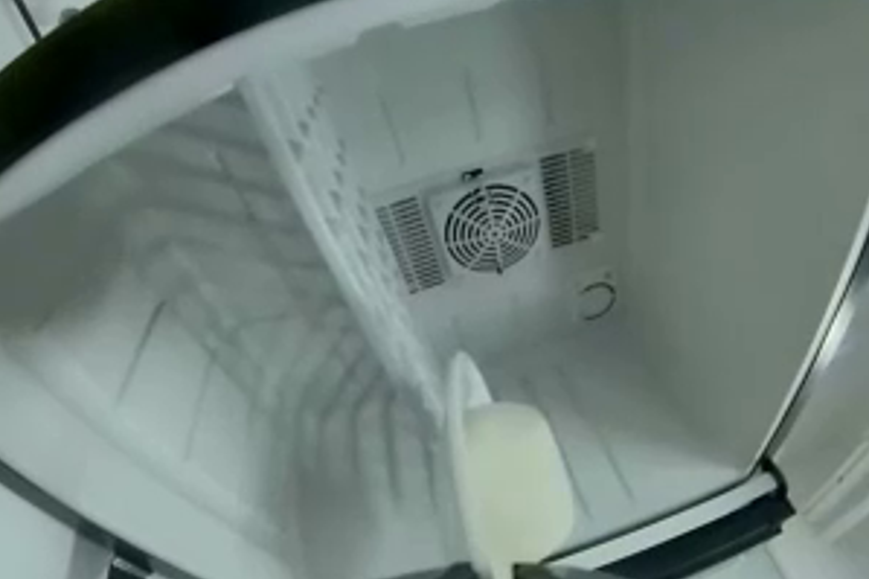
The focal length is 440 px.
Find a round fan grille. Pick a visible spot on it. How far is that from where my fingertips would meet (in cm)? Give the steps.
Where the fingertips would meet: pixel (532, 551), depth ≈ 11.0 cm
Round fan grille: pixel (492, 225), depth ≈ 34.4 cm
Ahead = object depth - fingertip depth = 34.4 - 11.0 = 23.4 cm
Right of the fingertips ≈ -1.6 cm
Down from the fingertips ≈ -15.3 cm
Straight-line distance = √(ahead² + right² + down²) = √(23.4² + (-1.6)² + (-15.3)²) = 28.0 cm
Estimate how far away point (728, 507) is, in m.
0.345
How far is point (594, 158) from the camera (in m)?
0.334
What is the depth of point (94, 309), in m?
0.198
